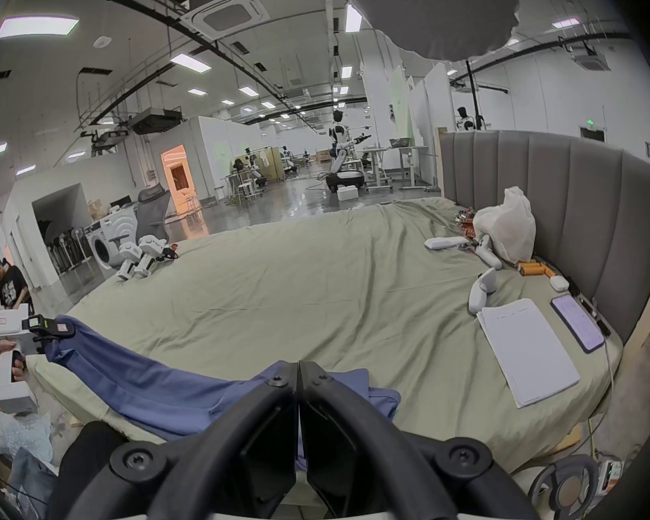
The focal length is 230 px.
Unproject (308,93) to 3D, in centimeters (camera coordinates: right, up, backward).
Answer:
(-43.4, 555.0, -635.2)

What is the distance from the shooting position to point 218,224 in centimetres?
395.5

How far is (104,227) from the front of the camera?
69.50 inches

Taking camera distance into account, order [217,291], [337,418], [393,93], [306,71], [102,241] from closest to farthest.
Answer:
[337,418], [217,291], [102,241], [393,93], [306,71]

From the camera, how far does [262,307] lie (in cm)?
52.8

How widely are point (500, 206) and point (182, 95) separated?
8356 mm

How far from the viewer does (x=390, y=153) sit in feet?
14.420

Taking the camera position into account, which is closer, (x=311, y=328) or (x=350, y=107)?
(x=311, y=328)

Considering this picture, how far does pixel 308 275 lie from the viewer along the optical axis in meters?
0.630

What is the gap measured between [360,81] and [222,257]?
24.979 feet

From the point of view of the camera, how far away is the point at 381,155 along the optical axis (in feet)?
14.042

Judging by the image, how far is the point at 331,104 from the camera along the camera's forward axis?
6268 millimetres

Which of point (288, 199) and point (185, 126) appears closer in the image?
point (288, 199)

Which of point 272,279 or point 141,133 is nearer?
point 272,279

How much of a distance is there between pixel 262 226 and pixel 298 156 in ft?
21.393

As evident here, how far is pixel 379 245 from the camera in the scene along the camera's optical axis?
72.8cm

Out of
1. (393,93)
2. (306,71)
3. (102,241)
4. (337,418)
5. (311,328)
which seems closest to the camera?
(337,418)

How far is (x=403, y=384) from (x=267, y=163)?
7416 mm

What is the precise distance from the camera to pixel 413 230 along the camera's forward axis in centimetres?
77.8

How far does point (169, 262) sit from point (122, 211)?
2112 millimetres

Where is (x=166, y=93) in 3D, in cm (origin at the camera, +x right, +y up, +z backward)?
(-470.3, 524.1, -467.7)

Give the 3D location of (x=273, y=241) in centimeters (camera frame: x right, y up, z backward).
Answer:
(-21.0, 7.6, -92.8)

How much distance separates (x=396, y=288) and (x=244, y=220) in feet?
11.989
